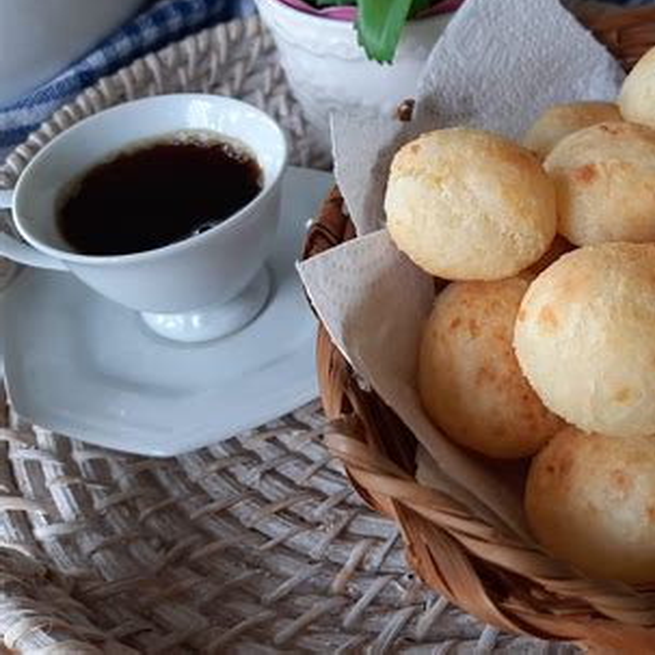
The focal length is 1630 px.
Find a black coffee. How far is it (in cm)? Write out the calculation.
Position in the image: (158, 193)
Endpoints: (59, 225), (256, 163)
Size in pixels = sqrt((256 - 59)**2 + (225 - 163)**2) = 207 px
Actual size ~ 6.1 cm
Depth = focal length * actual size / size in pixels = 1630 * 6.1 / 207 = 48.0 cm
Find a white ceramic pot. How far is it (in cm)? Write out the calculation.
Position in the image: (340, 59)
Endpoints: (260, 16), (416, 83)
Size in pixels = sqrt((416 - 260)**2 + (83 - 16)**2) = 170 px
Actual size ~ 5.4 cm
Depth = focal length * actual size / size in pixels = 1630 * 5.4 / 170 = 51.8 cm
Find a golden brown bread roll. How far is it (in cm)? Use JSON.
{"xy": [634, 504], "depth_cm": 38.7}
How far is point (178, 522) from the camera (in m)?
0.457
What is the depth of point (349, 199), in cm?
44.4
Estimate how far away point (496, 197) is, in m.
0.409
